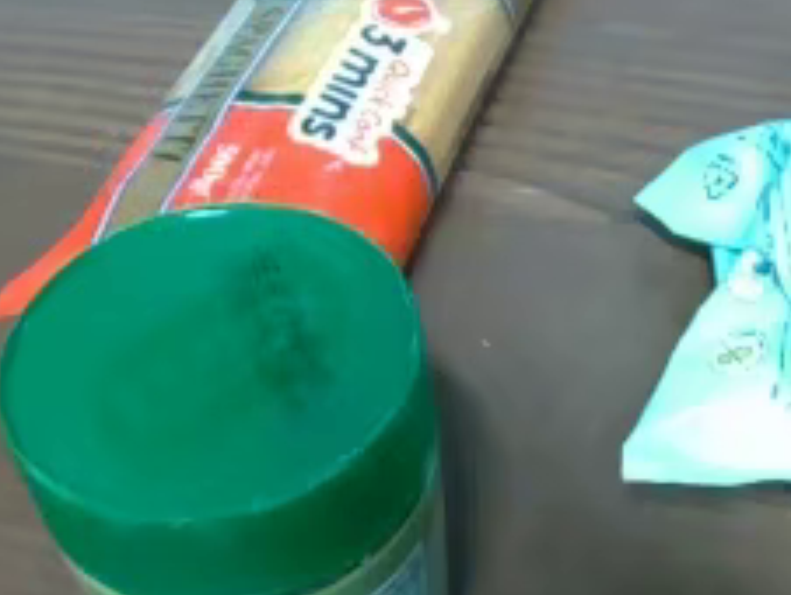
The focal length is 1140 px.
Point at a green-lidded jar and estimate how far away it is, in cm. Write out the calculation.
Pixel: (215, 365)
Edge pixels: (44, 511), (435, 450)
Size in the image = sqrt((435 - 44)^2 + (511 - 450)^2) = 396 px
True size: about 5.9 cm
Distance = focal length * true size / size in the image = 1140 * 5.9 / 396 = 17.0 cm
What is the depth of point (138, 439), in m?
0.163
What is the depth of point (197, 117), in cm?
29.5
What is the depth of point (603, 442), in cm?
26.0
